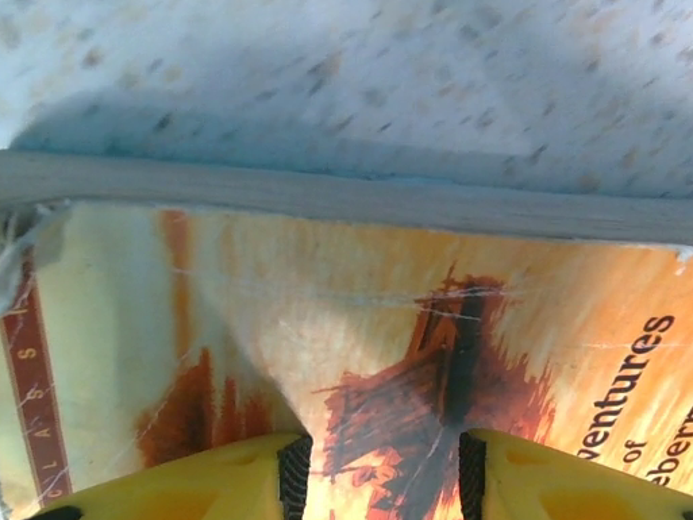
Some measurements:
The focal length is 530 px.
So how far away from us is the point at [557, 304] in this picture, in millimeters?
87

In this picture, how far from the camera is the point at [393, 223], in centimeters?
7.7

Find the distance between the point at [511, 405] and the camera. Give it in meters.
0.096

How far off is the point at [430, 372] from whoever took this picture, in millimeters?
89

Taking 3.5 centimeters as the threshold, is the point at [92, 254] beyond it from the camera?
yes

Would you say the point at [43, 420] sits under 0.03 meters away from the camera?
no

